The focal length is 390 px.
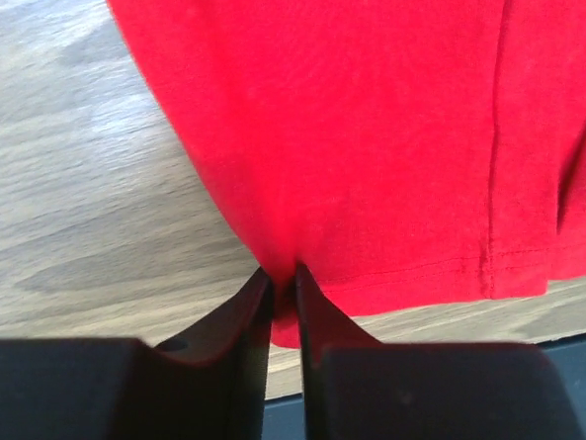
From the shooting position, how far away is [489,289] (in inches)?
5.94

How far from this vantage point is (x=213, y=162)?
0.118 meters

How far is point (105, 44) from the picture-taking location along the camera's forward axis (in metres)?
0.104

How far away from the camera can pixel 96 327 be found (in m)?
0.167

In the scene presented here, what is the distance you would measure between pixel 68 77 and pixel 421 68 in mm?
97

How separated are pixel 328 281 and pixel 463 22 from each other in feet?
0.310

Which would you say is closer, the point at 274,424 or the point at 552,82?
the point at 552,82

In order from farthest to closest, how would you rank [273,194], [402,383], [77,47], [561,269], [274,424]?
[274,424], [561,269], [273,194], [77,47], [402,383]

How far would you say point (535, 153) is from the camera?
11.9 centimetres

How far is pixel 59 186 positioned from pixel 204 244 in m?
0.051

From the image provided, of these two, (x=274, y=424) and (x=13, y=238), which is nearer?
(x=13, y=238)

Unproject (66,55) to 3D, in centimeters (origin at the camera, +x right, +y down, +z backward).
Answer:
(-6.1, -4.4, -10.5)

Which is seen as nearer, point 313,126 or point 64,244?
point 313,126

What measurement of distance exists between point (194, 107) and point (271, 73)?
2.3cm

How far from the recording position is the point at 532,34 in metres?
0.101

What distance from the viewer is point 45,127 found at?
115mm

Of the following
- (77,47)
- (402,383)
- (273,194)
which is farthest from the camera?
(273,194)

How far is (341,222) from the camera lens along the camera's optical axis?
0.134 meters

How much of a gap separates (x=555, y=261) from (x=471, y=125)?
70 millimetres

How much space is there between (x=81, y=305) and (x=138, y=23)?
0.116 metres

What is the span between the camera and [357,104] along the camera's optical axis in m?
0.110

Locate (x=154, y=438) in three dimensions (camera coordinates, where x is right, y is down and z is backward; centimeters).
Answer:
(-1.5, 2.4, -4.2)

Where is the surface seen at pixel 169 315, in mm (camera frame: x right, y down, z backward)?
(-53, 41, -166)
